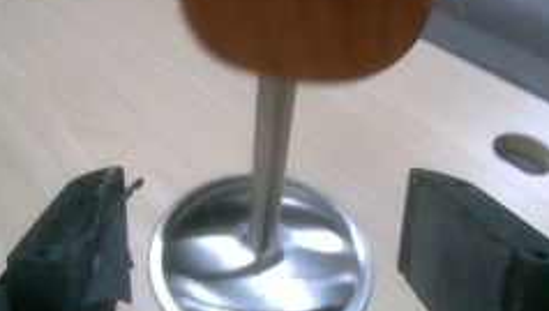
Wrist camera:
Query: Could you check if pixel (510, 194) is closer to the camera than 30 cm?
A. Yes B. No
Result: B
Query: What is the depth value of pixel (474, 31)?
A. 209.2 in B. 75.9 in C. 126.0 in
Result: B
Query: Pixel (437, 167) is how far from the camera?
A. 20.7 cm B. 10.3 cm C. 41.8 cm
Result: C
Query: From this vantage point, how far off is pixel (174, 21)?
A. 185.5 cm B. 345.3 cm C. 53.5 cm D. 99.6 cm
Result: C
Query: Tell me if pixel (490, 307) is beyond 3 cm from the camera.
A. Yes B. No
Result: A
